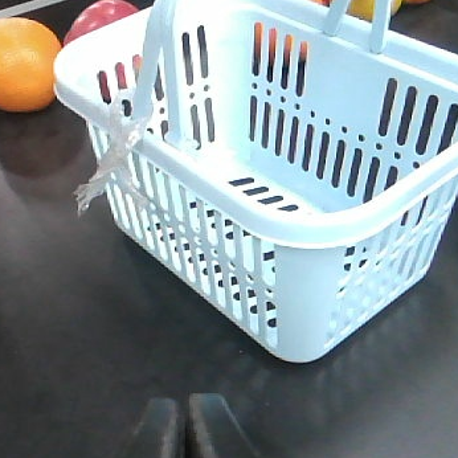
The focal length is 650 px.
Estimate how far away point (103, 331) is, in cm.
48.4
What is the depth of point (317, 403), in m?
0.42
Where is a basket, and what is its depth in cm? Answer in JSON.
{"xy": [286, 143], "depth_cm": 56.1}
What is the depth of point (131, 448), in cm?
9.4
